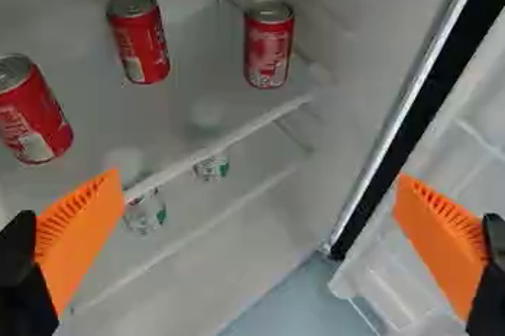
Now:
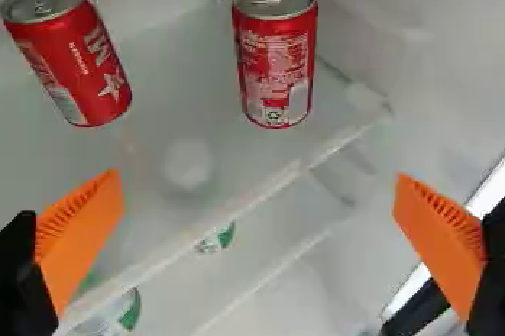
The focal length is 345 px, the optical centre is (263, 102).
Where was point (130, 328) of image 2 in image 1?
[161, 223]
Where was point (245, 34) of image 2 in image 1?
[252, 30]
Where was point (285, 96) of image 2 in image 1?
[273, 68]
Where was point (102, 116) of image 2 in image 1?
[153, 77]
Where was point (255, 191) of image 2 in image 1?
[253, 123]
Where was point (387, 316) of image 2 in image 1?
[332, 242]
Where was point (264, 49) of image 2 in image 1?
[262, 40]
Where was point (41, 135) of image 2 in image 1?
[110, 88]
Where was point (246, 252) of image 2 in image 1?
[237, 180]
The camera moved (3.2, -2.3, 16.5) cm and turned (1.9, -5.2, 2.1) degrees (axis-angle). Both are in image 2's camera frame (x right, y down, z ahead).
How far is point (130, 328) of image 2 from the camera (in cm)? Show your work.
Match in image 1: (161, 223)
Lens distortion: small
With the camera's turn undone = (161, 223) rotated by (-1.9, 5.2, -2.1) degrees = (198, 236)
Shift in y = 236 - 328 = -92 px
Pixels from centre = 236 - 102 = 134 px
Depth = (focal length * move down - pixels from centre * move ahead) / shift = (345 * (-2.3) - 134 * 16.5) / (-92) = (-793.5 - 2211) / (-92) = -3004.5 / (-92) = 32.7 cm
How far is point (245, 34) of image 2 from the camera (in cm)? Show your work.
Match in image 1: (252, 30)
Lens distortion: small
With the camera's turn undone = (252, 30) rotated by (-1.9, 5.2, -2.1) degrees = (281, 42)
Shift in x = 281 - 245 = 36 px
Pixels from centre = 281 - 263 = 18 px
Depth = (focal length * move right - pixels from centre * move ahead) / shift = (345 * 3.2 - 18 * 16.5) / 36 = (1104 - 297) / 36 = 807 / 36 = 22.4 cm
